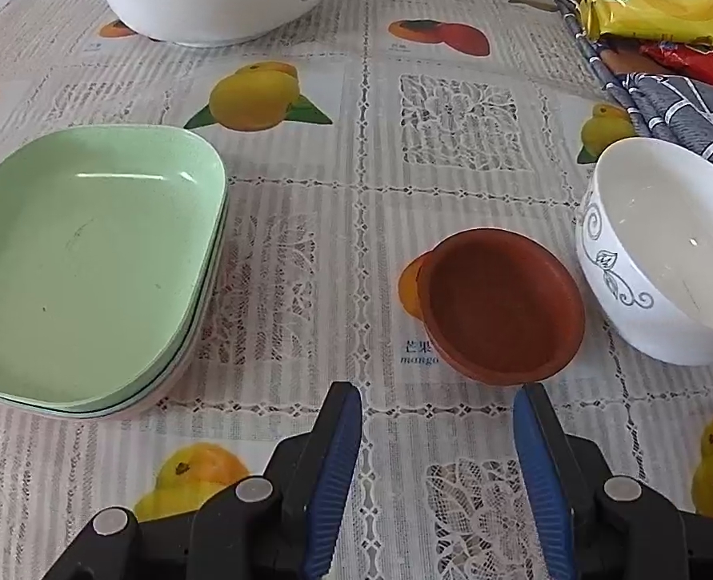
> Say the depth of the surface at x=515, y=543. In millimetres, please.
About 167 millimetres.
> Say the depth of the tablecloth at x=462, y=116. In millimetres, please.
About 295 millimetres.
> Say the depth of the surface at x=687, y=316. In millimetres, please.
About 155 millimetres.
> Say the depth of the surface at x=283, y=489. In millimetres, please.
About 83 millimetres.
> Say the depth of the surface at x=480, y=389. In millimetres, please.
About 203 millimetres.
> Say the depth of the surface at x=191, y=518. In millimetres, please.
About 81 millimetres.
